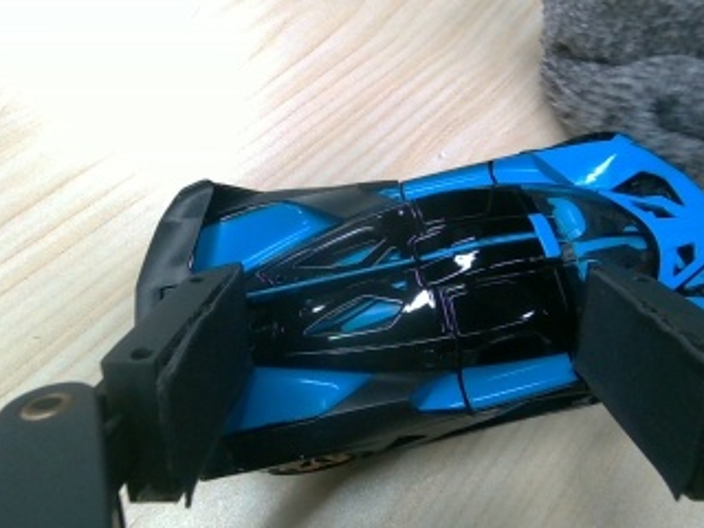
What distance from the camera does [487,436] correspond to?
117 millimetres

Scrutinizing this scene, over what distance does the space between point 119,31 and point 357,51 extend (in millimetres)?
103

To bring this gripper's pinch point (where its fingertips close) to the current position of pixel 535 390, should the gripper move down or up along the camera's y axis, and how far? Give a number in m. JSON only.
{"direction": "down", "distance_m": 0.020}

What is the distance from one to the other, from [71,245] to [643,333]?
0.157m

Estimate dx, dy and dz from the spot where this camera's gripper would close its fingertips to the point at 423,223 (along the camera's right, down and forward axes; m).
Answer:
(0.004, -0.017, 0.001)

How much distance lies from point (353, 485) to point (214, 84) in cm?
15.2

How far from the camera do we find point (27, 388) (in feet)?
0.428

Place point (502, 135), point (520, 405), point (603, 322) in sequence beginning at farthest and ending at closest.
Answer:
point (502, 135) > point (520, 405) > point (603, 322)

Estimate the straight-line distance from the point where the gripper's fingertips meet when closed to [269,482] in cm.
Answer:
5.6

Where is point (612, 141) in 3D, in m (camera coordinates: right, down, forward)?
(0.073, -0.034, 0.130)

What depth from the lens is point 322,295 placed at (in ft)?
0.350

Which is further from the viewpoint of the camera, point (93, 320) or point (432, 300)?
point (93, 320)

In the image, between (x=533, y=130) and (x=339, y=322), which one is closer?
(x=339, y=322)

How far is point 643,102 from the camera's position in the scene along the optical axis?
0.138 m

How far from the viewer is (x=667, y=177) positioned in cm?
12.7

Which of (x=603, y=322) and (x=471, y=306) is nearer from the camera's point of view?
(x=603, y=322)

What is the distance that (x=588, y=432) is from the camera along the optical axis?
116 millimetres

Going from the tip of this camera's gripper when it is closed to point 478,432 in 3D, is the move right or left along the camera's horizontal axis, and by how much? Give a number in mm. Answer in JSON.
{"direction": "right", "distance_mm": 18}

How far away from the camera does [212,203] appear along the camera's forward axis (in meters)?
0.109

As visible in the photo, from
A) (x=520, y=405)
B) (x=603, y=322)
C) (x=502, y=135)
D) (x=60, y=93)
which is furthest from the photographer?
(x=60, y=93)

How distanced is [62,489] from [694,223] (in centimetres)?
14.2

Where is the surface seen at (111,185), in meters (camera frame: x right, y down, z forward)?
(-0.082, -0.027, 0.164)

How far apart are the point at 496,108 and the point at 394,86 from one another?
0.127 feet

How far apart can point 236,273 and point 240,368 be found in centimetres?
1.7

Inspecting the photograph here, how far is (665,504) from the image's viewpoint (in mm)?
107

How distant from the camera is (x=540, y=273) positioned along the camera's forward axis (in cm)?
10.6

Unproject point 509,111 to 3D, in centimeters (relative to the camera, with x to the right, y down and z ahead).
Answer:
(5.7, -5.6, 17.2)
